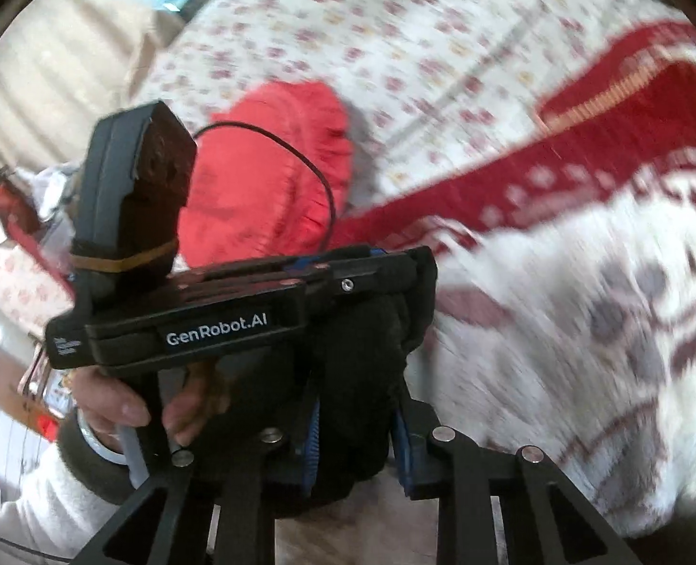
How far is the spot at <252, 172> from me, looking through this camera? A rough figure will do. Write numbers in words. Thirty-eight centimetres.
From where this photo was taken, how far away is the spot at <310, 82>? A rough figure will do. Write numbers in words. Thirty-seven centimetres.
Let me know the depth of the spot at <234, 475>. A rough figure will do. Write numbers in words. Six centimetres.
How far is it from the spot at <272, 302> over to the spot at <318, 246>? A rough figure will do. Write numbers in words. Twenty-eight centimetres.
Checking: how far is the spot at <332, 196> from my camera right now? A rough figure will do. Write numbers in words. Thirty-seven centimetres.
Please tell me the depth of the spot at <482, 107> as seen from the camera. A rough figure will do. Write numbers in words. Thirty-three centimetres.
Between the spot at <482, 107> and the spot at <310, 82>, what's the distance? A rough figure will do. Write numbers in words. Twenty-six centimetres.
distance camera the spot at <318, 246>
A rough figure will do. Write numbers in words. Thirty-six centimetres.
